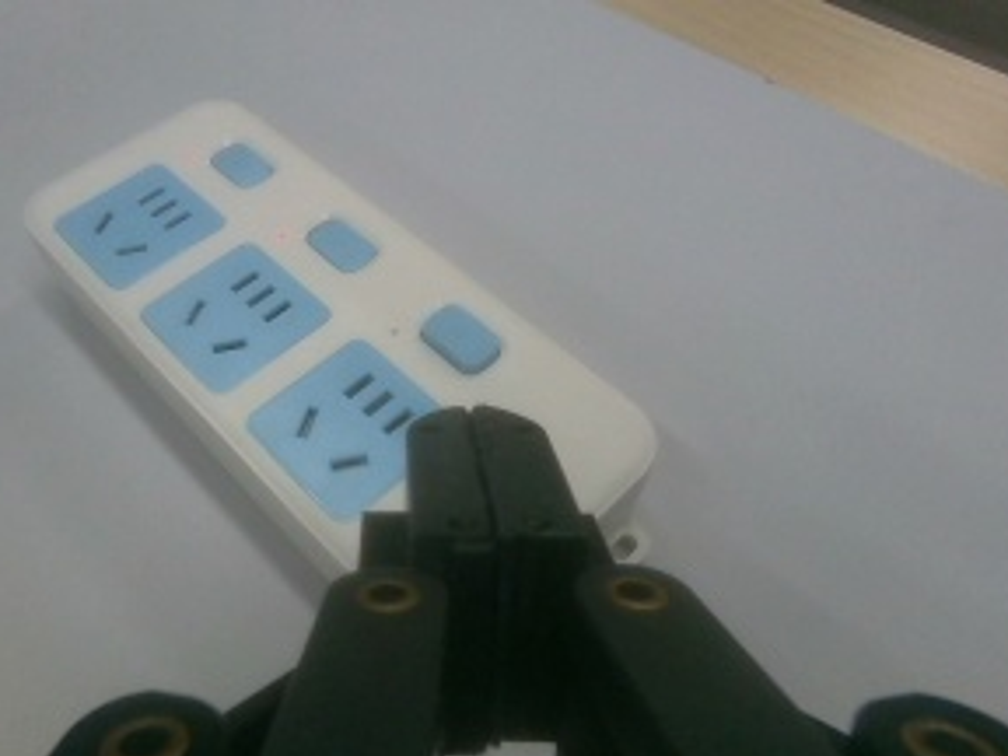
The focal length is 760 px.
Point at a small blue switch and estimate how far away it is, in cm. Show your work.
Pixel: (460, 341)
Endpoints: (435, 317), (488, 362)
Apparent size = sqrt((488 - 435)^2 + (362 - 317)^2) = 70 px
True size: about 1.7 cm
Distance = focal length * true size / apparent size = 760 * 1.7 / 70 = 18.5 cm
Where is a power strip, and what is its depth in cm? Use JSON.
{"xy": [295, 323], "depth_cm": 17.8}
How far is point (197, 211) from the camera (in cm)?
19.9
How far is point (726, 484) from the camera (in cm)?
18.8
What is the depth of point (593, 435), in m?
0.162
